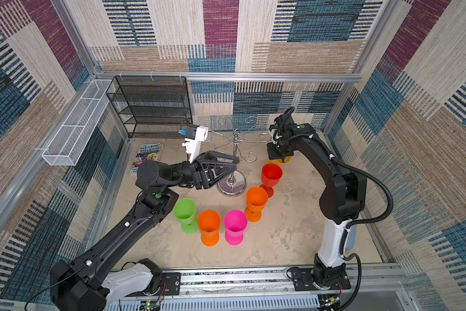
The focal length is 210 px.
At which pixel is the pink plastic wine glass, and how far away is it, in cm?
(235, 223), 79.7 cm
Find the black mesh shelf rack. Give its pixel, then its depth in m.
(159, 106), 1.124 m
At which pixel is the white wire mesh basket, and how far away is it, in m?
(63, 149), 0.711 m
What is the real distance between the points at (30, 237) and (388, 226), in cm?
125.9
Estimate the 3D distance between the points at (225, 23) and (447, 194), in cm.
91.4
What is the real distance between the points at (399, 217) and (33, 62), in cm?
136.0
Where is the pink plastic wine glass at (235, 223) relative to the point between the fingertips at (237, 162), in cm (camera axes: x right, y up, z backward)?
1.9, -24.9, -30.0
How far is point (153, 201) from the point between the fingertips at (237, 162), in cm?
22.8
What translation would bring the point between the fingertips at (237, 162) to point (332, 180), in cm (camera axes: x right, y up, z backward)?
24.1, -4.5, -2.2
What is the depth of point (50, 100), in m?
0.71
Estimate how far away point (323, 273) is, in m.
0.67
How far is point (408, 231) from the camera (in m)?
0.74
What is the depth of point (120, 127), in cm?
119.1
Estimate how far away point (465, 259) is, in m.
0.57
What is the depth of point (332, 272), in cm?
65.3
